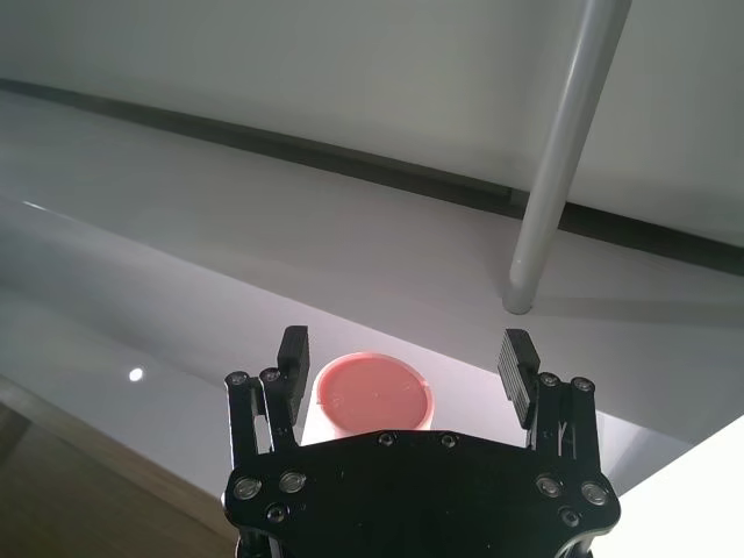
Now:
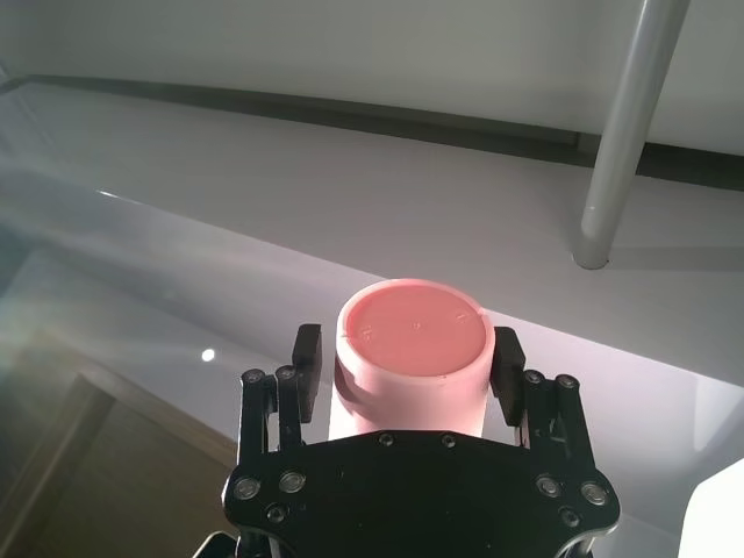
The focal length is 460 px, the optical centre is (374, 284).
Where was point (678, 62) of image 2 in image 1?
[592, 139]
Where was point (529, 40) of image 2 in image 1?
[470, 104]
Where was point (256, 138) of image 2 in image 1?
[206, 163]
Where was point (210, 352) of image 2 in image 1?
[139, 372]
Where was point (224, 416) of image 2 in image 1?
[153, 441]
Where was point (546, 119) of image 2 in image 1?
[483, 173]
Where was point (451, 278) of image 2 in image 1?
[391, 315]
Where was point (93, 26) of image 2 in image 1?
[37, 31]
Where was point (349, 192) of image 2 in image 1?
[297, 225]
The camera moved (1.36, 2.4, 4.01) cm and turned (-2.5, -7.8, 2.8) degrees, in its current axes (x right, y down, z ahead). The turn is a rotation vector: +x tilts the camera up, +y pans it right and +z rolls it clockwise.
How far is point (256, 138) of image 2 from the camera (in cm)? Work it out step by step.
Match in image 1: (206, 163)
Lens distortion: small
Corrected for the turn = (206, 163) rotated by (2.5, 7.8, -2.8) degrees = (267, 153)
Parallax in y = 153 - 138 = 15 px
Pixels from centre = 153 - 284 = -131 px
Depth = (focal length * move down - pixels from centre * move ahead) / parallax = (460 * 2.4 - (-131) * 4.01) / 15 = (1104 - (-525.31)) / 15 = 1629.31 / 15 = 108.6 cm
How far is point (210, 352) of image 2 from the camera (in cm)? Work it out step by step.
Match in image 1: (139, 372)
Lens distortion: small
Corrected for the turn = (139, 372) rotated by (2.5, 7.8, -2.8) degrees = (218, 356)
Parallax in x = 218 - 210 = 8 px, too small to triangulate
Depth: about 136.5 cm
